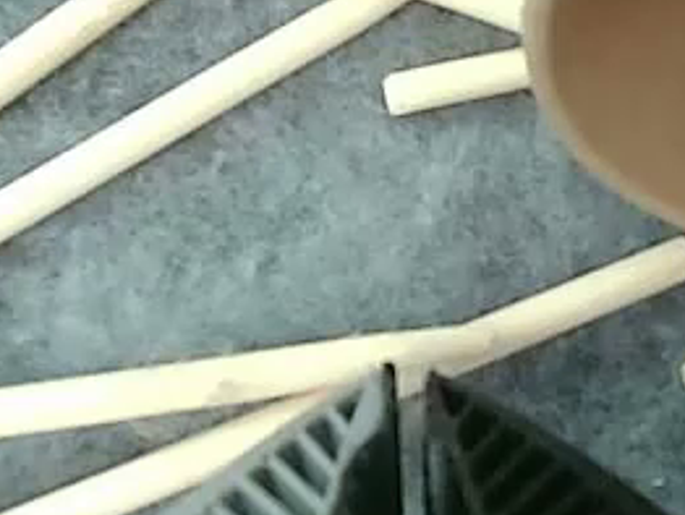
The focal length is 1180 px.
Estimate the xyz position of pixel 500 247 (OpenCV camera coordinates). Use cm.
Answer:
(1.9, -0.1, 14.5)

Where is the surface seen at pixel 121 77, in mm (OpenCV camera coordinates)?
(-27, -23, 154)

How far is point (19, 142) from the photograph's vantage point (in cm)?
15.4

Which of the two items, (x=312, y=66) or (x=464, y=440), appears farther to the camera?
(x=312, y=66)

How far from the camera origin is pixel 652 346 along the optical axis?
14.1 centimetres

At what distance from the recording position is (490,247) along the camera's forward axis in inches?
5.72

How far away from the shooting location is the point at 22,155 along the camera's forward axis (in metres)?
0.154

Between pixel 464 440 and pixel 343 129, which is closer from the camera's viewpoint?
pixel 464 440

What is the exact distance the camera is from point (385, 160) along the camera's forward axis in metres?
0.149

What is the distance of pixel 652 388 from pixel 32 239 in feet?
0.256

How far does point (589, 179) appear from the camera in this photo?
0.144m

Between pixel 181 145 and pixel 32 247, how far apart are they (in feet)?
0.071

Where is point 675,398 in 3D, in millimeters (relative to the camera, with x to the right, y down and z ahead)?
(41, 17, 140)

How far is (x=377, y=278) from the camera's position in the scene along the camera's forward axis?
0.147m

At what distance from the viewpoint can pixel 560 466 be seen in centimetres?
11.0

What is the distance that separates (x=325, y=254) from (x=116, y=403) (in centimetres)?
3.0

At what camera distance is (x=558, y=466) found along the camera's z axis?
111 millimetres

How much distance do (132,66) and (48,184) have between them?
18 millimetres

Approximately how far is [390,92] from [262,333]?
0.034 meters

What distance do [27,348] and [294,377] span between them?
0.032 m
